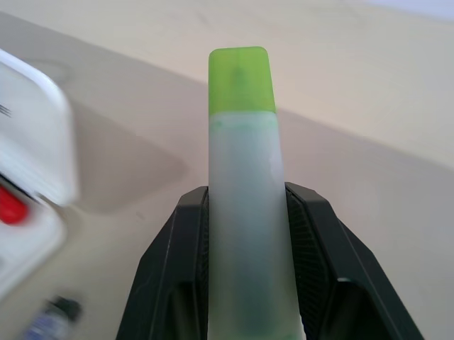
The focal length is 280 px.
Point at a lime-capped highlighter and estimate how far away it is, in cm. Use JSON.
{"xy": [252, 288], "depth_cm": 7.6}
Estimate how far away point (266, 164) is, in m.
0.09
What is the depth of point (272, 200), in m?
0.09
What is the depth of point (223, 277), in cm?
7.8
